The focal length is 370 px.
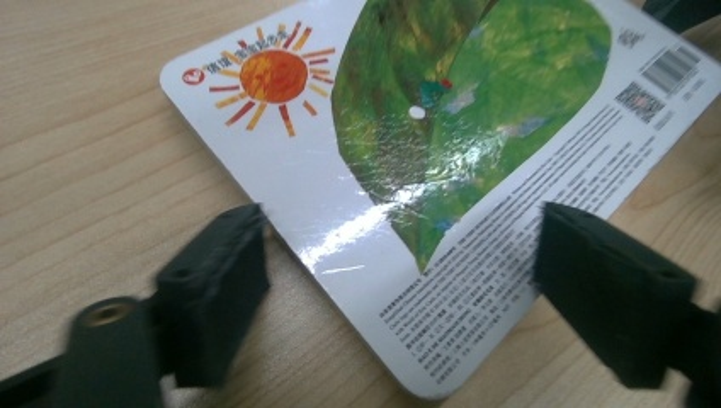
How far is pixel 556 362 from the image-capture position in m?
0.106

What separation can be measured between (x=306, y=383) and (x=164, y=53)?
4.88 inches

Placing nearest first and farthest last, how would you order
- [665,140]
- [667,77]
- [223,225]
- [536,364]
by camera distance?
[223,225] → [536,364] → [665,140] → [667,77]

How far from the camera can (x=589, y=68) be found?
136 millimetres

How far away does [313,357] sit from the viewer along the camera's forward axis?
9.8 cm

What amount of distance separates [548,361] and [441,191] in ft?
0.192

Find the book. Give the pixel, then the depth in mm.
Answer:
(408, 128), 107 mm

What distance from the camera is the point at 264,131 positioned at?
0.373 feet

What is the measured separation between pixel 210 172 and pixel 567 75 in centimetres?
13.0

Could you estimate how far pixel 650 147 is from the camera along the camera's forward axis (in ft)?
0.398

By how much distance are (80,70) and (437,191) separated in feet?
0.421

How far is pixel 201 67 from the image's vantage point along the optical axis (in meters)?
0.120

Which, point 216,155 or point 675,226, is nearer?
point 216,155

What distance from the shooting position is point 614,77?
0.451 ft

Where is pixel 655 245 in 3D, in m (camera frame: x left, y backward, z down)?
(-0.102, -0.126, 0.014)

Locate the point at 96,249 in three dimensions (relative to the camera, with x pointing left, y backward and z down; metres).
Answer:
(0.074, -0.103, 0.013)

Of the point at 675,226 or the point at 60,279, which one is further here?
the point at 675,226

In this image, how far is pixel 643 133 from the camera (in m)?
0.124
